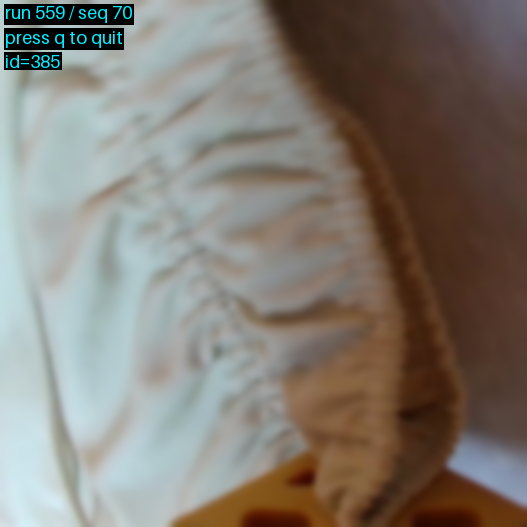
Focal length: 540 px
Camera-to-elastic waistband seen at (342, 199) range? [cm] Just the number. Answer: 8.6
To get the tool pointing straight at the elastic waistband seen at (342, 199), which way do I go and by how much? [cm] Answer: left 0.2; up 4.3
